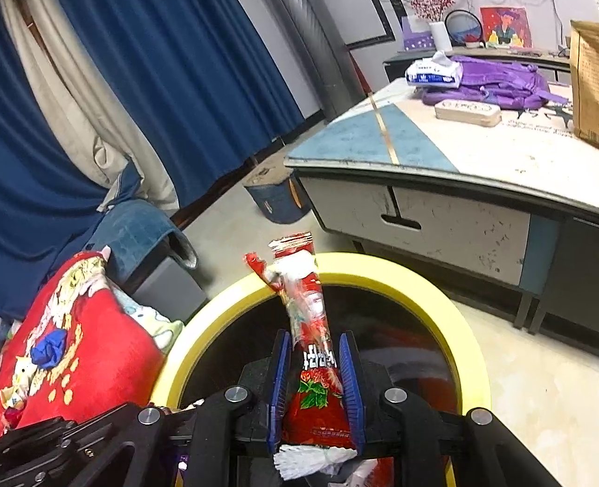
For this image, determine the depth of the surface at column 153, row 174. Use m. From the lens, the surface at column 153, row 174 is about 1.63 metres away.
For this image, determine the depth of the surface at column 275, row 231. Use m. From the lens, the surface at column 275, row 231 is about 1.36 metres away.
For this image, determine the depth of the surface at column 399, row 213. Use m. From the lens, the surface at column 399, row 213 is about 0.61 metres away.
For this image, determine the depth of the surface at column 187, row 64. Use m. From the lens, the surface at column 187, row 64 is about 1.56 metres away.
